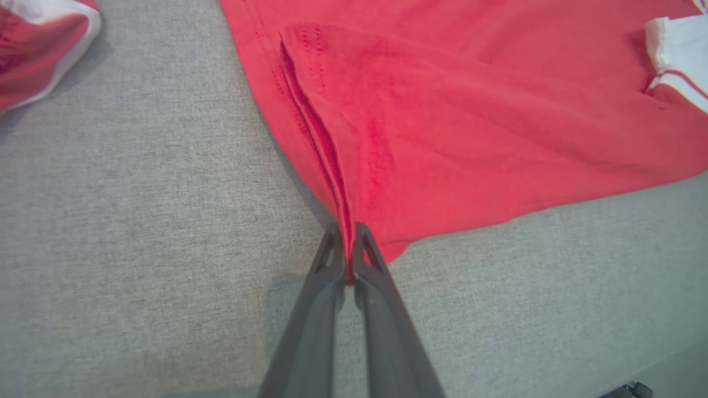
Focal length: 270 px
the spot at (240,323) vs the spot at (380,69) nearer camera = spot at (240,323)
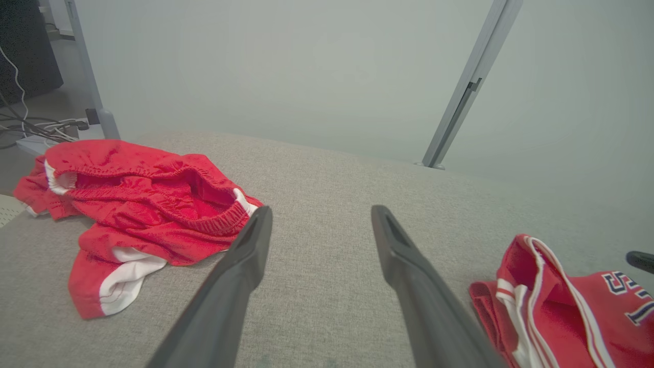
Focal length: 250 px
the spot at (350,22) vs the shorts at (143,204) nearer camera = shorts at (143,204)
